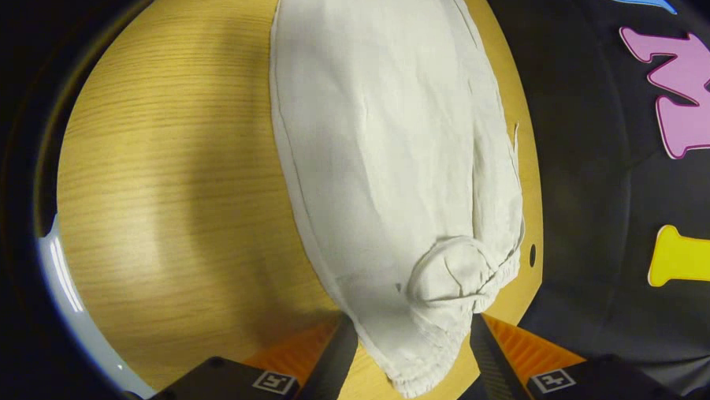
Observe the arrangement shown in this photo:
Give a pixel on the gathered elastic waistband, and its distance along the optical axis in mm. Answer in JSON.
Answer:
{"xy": [444, 290], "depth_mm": 193}

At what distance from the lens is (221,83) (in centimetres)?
11.0

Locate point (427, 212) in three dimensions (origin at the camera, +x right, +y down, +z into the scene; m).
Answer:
(0.057, 0.011, 0.193)

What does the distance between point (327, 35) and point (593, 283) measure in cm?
74.2

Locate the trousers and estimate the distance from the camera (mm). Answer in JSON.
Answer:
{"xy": [388, 116], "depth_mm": 172}

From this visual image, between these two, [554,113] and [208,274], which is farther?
[554,113]

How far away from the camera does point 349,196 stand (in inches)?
5.83

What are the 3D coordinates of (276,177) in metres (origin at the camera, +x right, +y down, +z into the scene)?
(-0.043, -0.014, 0.133)

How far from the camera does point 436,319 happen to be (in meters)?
0.18

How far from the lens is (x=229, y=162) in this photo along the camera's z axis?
117 mm

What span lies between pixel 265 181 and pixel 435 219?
13.6 cm

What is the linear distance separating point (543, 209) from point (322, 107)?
2.063ft

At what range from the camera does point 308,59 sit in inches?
5.25

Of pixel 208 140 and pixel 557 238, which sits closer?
pixel 208 140

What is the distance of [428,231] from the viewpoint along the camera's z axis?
7.58 inches

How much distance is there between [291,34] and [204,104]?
2.94 inches

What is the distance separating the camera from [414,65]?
7.42 inches

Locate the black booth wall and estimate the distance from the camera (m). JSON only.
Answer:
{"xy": [609, 236], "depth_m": 0.347}

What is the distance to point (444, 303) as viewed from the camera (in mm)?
187

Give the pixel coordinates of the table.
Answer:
(168, 156)

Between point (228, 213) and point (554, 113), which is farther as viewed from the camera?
point (554, 113)
